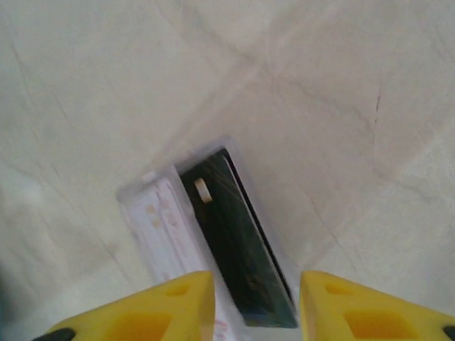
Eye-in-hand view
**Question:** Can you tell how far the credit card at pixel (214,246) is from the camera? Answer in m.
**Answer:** Close to 0.180m.

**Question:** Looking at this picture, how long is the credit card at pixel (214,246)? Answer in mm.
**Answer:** It comes to about 86mm.

